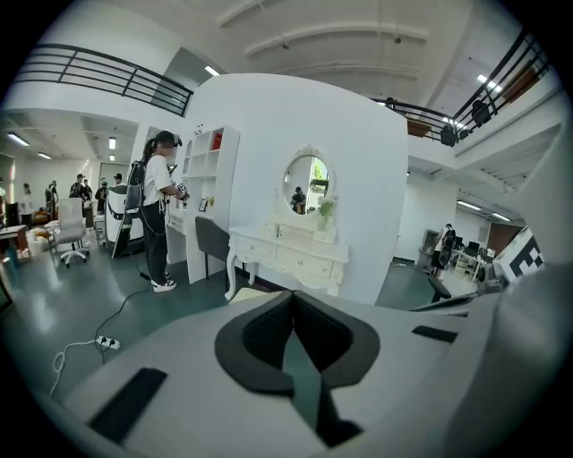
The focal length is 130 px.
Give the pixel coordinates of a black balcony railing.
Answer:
(98,76)

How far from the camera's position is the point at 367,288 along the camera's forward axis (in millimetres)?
1101

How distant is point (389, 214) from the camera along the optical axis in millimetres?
994

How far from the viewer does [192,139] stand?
5.312ft

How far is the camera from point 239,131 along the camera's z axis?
4.937 ft

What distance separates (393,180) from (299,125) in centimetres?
104.3

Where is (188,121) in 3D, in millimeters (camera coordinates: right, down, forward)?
(-2165, -2300, 2077)

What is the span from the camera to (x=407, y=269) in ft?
8.25

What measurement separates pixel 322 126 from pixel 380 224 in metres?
1.06

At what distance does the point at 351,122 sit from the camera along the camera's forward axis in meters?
1.01

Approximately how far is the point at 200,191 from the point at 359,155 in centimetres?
221.9

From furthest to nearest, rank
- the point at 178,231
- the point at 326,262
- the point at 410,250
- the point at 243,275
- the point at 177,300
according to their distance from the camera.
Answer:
the point at 410,250
the point at 243,275
the point at 178,231
the point at 177,300
the point at 326,262

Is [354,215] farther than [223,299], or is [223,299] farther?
[223,299]

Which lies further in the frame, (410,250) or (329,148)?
(410,250)

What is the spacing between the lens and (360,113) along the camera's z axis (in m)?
0.96

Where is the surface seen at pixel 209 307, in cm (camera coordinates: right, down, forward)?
(-75.9, 77.0, 107.5)

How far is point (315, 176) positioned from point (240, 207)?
0.96 metres

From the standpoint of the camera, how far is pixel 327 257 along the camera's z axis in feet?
2.59
